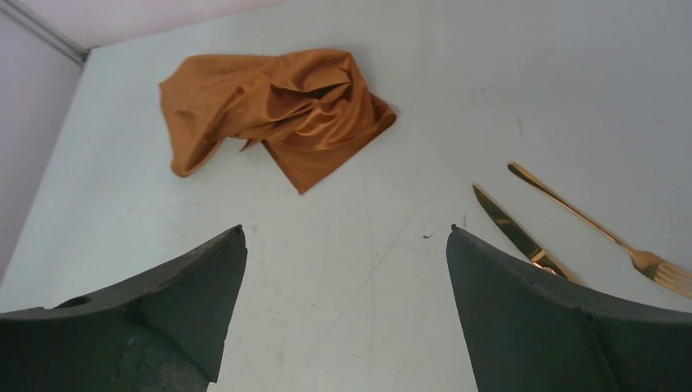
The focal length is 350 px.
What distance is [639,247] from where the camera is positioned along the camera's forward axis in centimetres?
35.1

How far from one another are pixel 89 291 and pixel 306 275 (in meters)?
0.366

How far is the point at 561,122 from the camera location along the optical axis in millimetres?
418

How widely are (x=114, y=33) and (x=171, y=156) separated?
0.395 metres

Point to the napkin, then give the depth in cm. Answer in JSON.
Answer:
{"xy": [273, 103], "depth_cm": 49.7}

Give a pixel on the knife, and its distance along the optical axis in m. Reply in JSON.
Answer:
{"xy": [518, 233], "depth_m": 0.388}

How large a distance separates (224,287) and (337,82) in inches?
16.22

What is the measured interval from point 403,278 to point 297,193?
0.186 meters

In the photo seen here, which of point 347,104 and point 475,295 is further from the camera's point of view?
point 347,104

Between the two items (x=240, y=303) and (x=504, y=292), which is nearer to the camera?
(x=504, y=292)

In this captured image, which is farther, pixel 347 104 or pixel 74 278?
pixel 74 278

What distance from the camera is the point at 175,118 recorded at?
2.025 ft

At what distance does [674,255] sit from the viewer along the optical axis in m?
0.340

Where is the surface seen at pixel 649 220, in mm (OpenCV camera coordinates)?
(308, 25, 357)

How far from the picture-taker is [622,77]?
415mm

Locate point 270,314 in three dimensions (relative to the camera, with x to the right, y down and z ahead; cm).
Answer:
(-9.9, 14.9, 44.3)

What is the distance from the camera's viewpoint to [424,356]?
375 mm

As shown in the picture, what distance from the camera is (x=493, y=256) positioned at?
0.364 feet

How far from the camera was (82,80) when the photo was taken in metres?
0.753
